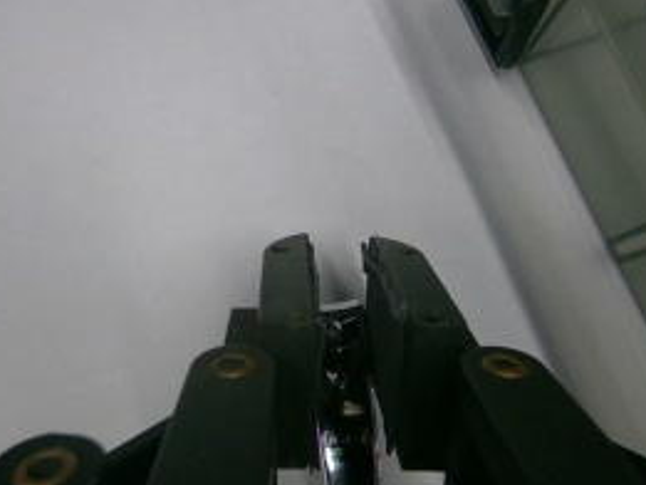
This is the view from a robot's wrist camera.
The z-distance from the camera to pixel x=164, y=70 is 13 cm.
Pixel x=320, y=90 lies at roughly 13 cm from the camera.
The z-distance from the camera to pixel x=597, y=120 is 10 cm.
